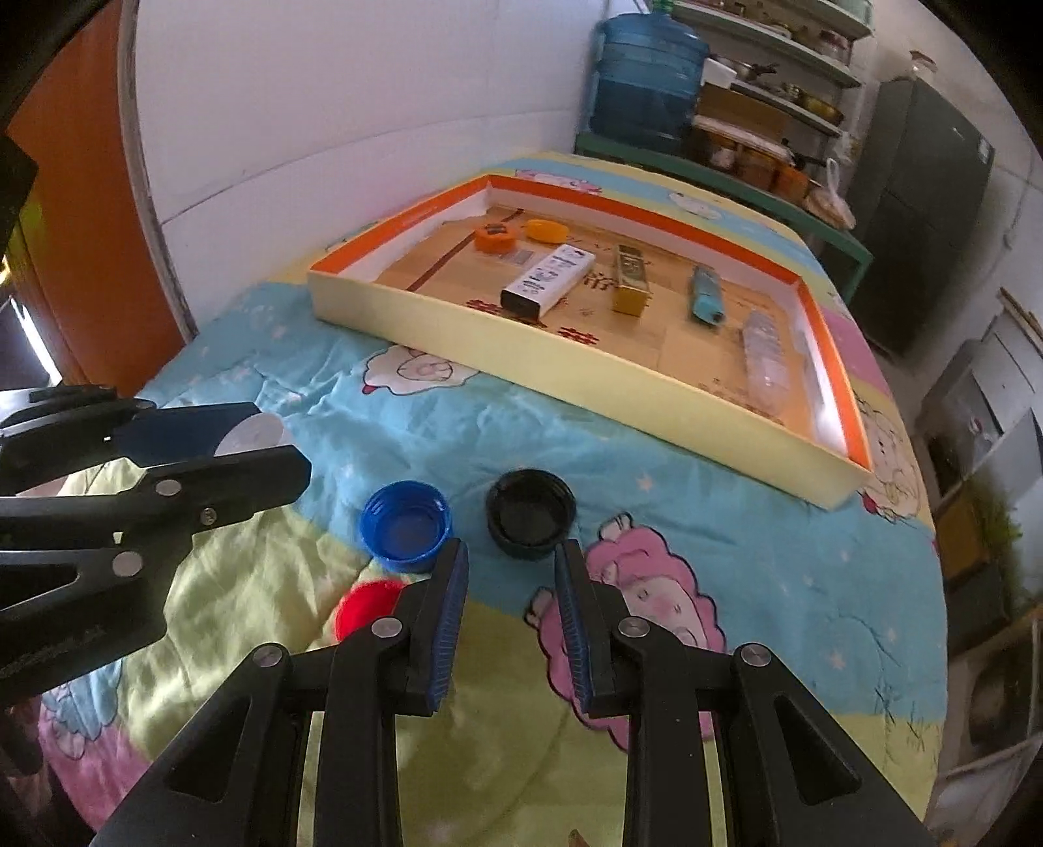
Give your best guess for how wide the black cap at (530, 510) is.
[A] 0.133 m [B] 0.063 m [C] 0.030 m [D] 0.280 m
C
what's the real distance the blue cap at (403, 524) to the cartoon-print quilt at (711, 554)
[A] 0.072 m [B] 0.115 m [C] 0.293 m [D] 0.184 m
B
